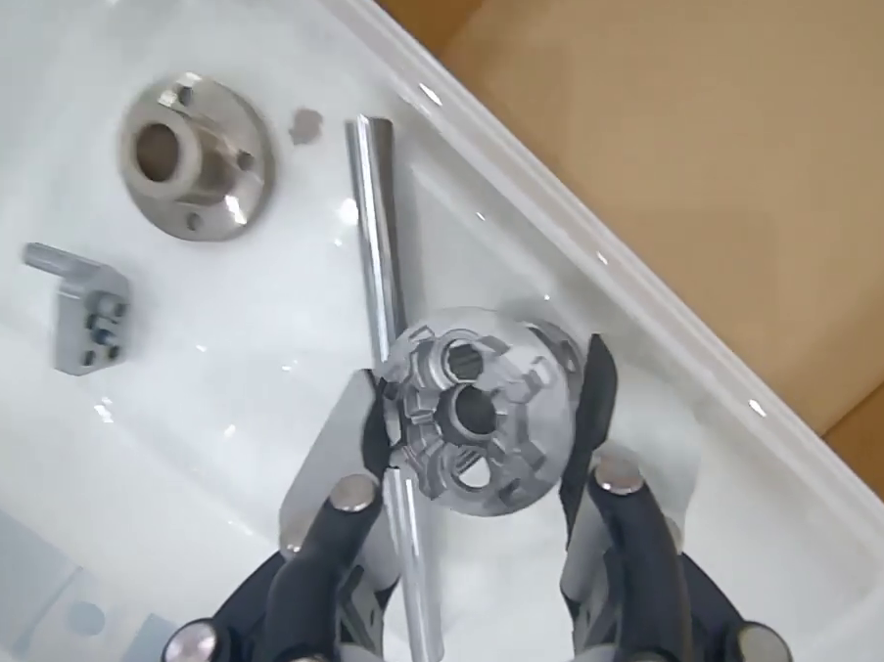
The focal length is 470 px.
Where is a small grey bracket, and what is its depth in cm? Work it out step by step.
Position in the image: (86, 310)
Edges: (70, 252), (103, 368)
Span in the image = sqrt((103 - 70)^2 + (368 - 252)^2) = 121 px
Actual span ≈ 4.7 cm
Depth = focal length * actual span / span in the image = 470 * 4.7 / 121 = 18.3 cm
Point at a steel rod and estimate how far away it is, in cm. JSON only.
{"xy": [374, 228], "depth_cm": 16.3}
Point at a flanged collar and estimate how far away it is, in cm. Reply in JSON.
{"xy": [193, 161], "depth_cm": 15.1}
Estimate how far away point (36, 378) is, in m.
0.199
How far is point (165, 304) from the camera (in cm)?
18.9
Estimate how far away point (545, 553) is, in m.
0.214
